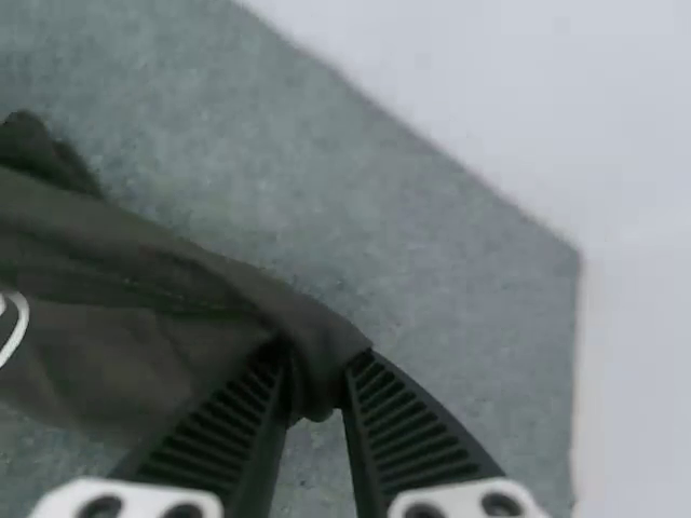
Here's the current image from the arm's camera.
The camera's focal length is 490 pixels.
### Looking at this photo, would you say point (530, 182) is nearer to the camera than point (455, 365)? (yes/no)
no

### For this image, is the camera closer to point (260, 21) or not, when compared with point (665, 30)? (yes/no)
no

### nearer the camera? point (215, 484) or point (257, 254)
point (215, 484)

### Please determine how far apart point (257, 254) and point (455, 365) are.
21.9 cm

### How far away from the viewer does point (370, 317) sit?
42.7 cm

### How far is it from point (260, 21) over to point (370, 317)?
29.1 cm

